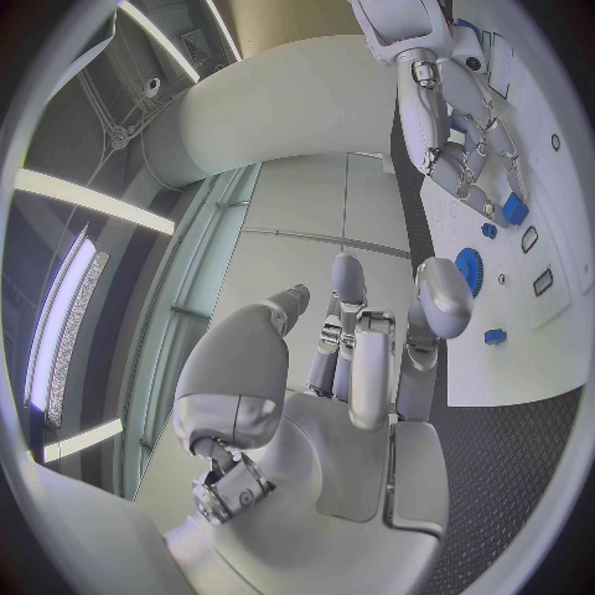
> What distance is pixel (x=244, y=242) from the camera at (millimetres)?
1392 mm
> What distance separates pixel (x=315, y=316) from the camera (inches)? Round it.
44 in
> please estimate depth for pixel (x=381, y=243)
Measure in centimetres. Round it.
125 cm
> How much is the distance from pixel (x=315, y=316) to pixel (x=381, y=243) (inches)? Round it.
29 in
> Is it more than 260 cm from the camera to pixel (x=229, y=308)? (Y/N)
N
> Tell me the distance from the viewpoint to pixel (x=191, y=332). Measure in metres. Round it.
1.31 m
